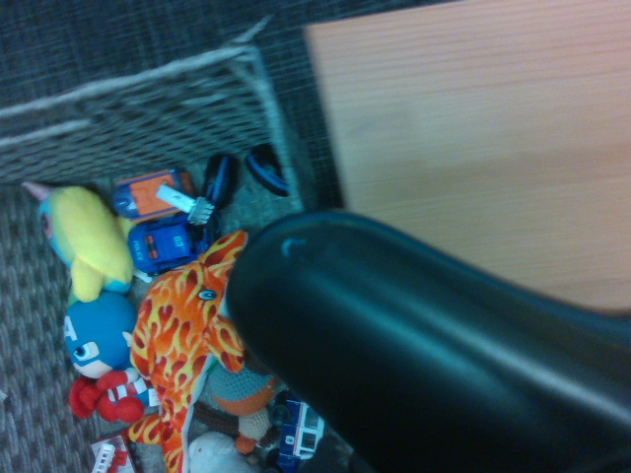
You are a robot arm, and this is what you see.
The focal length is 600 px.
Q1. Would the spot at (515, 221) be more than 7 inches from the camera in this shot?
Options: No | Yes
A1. Yes

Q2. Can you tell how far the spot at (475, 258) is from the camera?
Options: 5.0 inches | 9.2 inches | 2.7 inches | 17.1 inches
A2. 9.2 inches

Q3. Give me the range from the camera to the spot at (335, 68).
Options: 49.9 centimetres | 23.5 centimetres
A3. 23.5 centimetres

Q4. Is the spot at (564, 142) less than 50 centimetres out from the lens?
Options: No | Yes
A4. Yes

